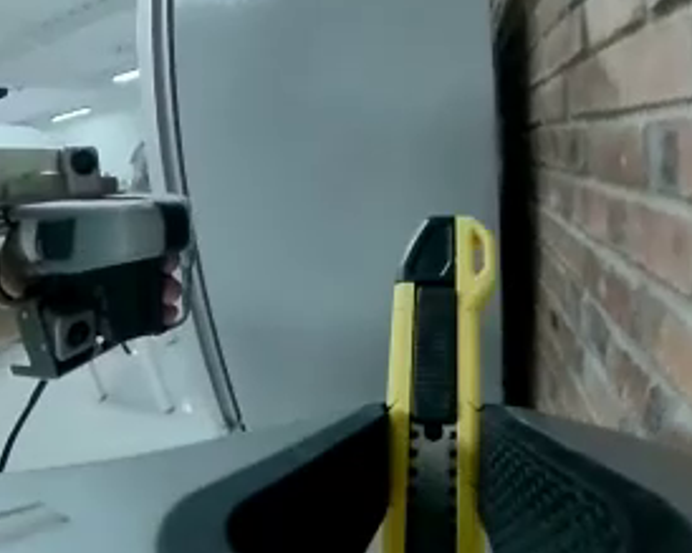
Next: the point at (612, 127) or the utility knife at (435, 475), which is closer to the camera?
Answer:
The utility knife at (435, 475)
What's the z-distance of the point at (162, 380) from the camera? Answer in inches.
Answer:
Roughly 83.1 inches
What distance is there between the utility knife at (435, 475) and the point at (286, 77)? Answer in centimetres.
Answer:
Roughly 54.2 centimetres
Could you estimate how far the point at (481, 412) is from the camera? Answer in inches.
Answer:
Roughly 4.1 inches
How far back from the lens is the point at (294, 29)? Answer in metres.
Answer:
Roughly 0.486 metres
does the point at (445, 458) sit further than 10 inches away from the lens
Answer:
No
